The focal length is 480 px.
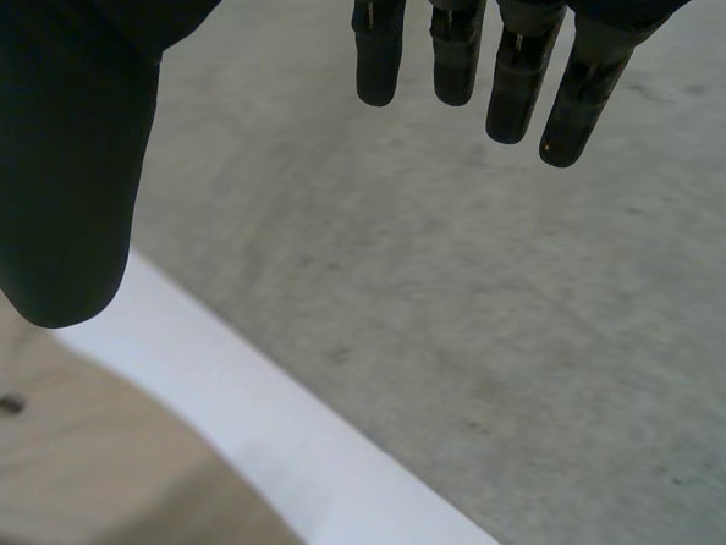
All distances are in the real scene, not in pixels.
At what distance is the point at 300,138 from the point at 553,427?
511mm

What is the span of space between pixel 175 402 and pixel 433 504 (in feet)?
1.171

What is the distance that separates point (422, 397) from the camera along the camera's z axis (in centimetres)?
65.5

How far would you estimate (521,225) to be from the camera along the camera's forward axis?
2.006 feet

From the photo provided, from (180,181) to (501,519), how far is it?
657 mm

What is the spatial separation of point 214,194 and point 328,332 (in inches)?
10.25

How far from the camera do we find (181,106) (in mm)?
701

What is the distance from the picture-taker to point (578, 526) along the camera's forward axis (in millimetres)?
623

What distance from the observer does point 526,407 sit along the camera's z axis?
2.055 feet

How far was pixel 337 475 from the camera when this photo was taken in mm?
572

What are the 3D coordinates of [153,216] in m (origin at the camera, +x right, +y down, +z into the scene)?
(-0.317, -0.084, 0.723)

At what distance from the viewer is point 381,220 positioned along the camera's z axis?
25.59 inches

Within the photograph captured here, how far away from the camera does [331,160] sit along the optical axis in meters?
0.659

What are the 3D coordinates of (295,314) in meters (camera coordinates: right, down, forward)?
(-0.096, 0.060, 0.686)

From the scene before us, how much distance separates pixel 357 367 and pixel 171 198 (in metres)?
0.371

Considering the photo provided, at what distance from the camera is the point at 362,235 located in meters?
0.657

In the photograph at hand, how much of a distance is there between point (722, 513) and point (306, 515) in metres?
0.507

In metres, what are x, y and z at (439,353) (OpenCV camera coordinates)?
(0.102, 0.109, 0.646)
